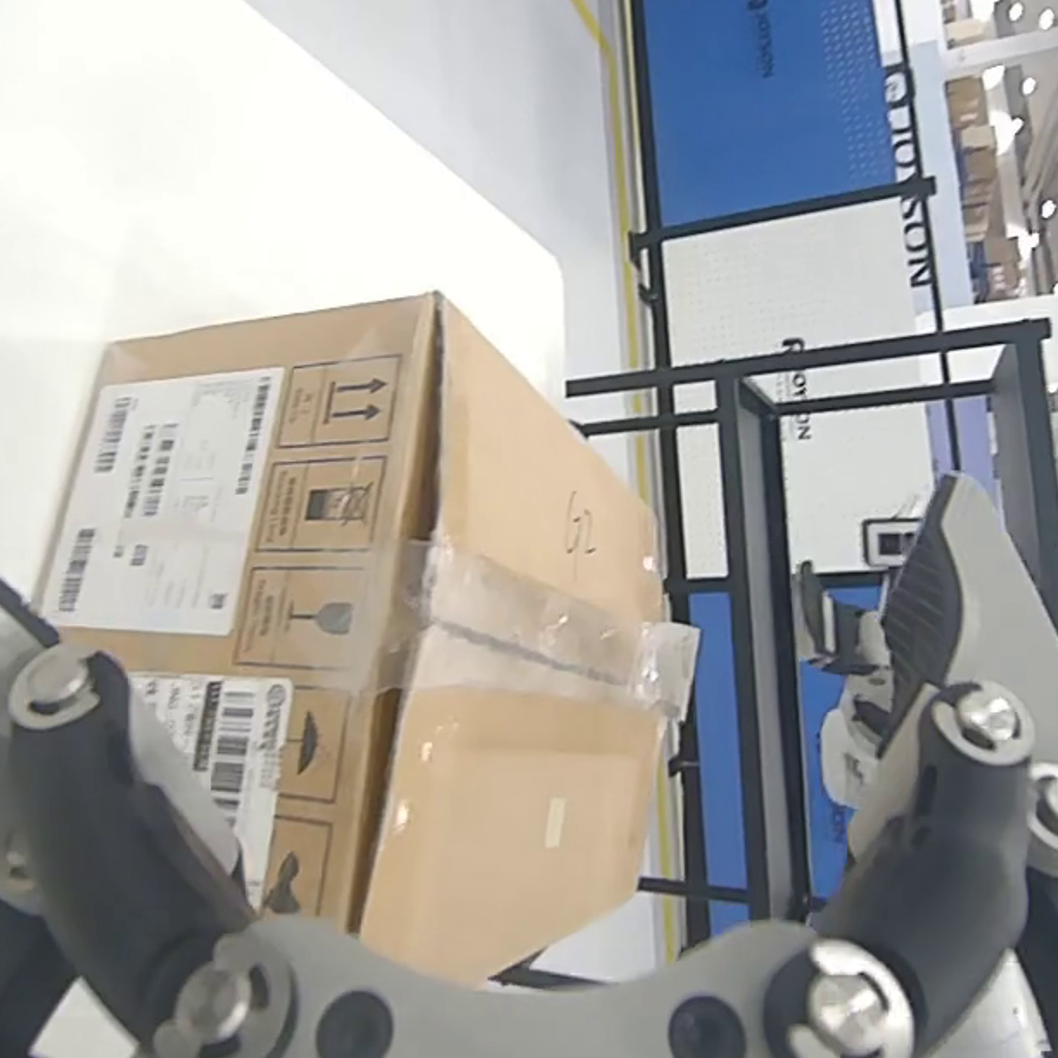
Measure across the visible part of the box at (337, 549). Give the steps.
Actual span: about 33.6 cm
Opposite edges: (179, 334), (604, 912)
Apparent span = sqrt((604 - 179)^2 + (912 - 334)^2) = 717 px
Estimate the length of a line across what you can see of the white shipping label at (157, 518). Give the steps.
Actual span: about 9.7 cm
Opposite edges: (134, 629), (186, 379)
Apparent span = sqrt((186 - 134)^2 + (629 - 379)^2) = 255 px
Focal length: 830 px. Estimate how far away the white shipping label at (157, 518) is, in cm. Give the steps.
Depth = focal length * actual span / apparent span = 830 * 9.7 / 255 = 31.6 cm
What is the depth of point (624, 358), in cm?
318.5
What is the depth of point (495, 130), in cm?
230.8
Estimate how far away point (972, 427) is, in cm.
294.9
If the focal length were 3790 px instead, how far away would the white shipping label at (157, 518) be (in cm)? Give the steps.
Depth = focal length * actual span / apparent span = 3790 * 9.7 / 255 = 144.2 cm
